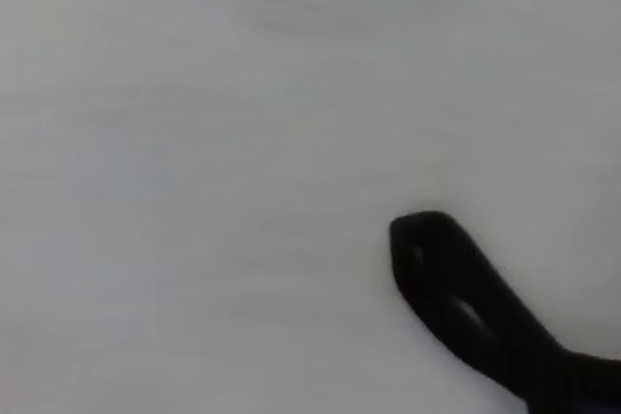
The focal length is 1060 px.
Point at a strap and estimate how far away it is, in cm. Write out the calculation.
Pixel: (448, 279)
Edge pixels: (432, 331), (499, 277)
Size in the image = √((499 − 432)² + (331 − 277)²) = 86 px
Physical size ≈ 1.8 cm
Depth = focal length × physical size / size in the image = 1060 × 1.8 / 86 = 22.2 cm
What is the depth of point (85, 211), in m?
0.23
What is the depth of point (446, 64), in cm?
22.8
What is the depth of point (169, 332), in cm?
22.3
